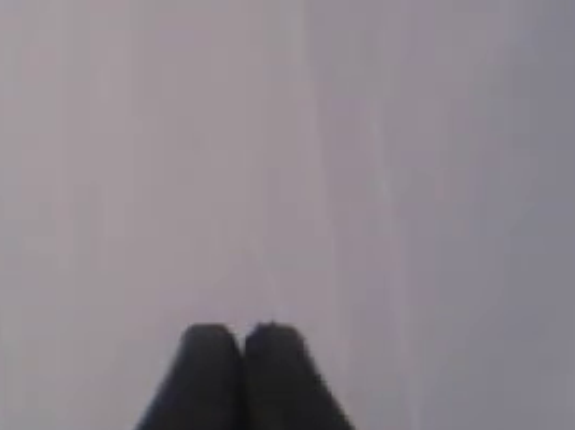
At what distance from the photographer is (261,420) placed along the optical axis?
95mm

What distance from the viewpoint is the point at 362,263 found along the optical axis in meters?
0.302

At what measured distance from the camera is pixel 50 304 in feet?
1.016

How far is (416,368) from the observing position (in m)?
0.300

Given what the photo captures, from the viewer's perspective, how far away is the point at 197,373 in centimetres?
10.3

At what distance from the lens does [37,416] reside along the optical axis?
0.308 m

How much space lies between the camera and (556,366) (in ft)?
0.976
